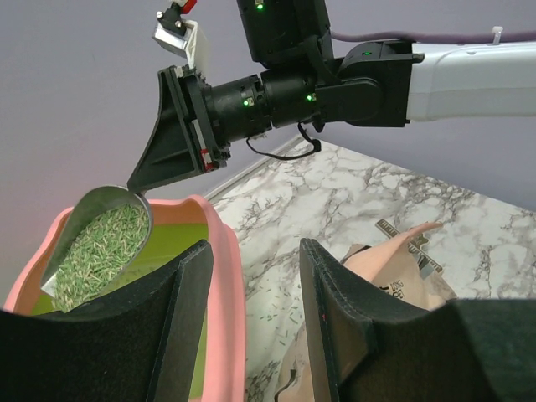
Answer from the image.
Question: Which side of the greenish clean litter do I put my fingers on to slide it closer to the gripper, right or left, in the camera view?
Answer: left

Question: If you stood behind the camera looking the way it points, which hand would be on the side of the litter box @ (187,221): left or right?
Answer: left

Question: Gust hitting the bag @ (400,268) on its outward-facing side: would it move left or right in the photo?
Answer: left

